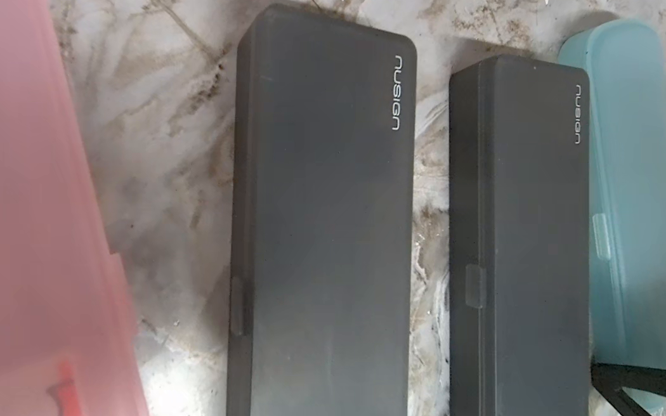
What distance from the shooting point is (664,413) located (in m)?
0.331

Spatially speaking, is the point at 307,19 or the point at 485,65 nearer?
the point at 307,19

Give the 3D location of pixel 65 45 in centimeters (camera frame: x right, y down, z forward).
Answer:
(-8.9, -5.0, 13.0)

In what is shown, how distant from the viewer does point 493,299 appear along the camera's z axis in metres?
0.202

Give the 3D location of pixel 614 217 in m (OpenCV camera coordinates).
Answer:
(0.149, 0.005, 0.260)

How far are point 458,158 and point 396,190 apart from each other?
0.059 metres

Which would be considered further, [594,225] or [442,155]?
[594,225]

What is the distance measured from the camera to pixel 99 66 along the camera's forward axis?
135mm

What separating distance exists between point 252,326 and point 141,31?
4.08 inches

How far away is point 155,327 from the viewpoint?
0.145m

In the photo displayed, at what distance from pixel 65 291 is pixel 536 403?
20.7 centimetres

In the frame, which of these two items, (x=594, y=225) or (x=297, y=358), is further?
(x=594, y=225)

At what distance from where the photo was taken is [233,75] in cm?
16.1

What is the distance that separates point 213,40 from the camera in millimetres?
157

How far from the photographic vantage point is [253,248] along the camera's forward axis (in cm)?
14.0

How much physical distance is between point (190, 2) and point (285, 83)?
48 millimetres

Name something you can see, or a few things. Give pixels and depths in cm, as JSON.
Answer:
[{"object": "black case", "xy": [318, 292], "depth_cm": 15.2}]

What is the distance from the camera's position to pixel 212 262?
156mm
